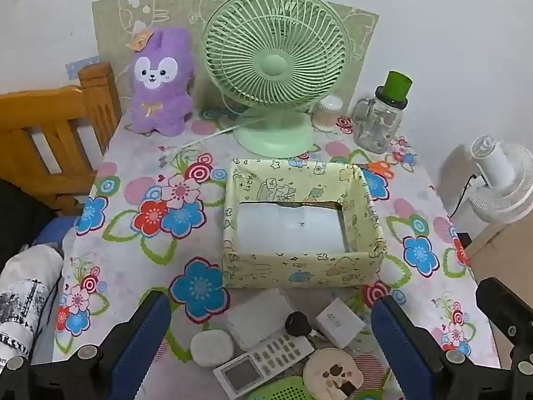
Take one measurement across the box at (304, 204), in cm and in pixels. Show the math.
Actual size ≈ 18.0 cm
Edges: (304, 160), (304, 287)
Size in pixels = 287 − 160 = 127 px
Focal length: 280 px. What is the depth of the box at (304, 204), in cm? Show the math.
Depth = focal length × actual size / size in pixels = 280 × 18.0 / 127 = 39.7 cm
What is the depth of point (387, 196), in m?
0.528
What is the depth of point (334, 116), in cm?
59.8
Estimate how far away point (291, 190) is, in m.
0.438
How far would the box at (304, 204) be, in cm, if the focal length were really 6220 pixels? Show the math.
Depth = focal length × actual size / size in pixels = 6220 × 18.0 / 127 = 881.6 cm
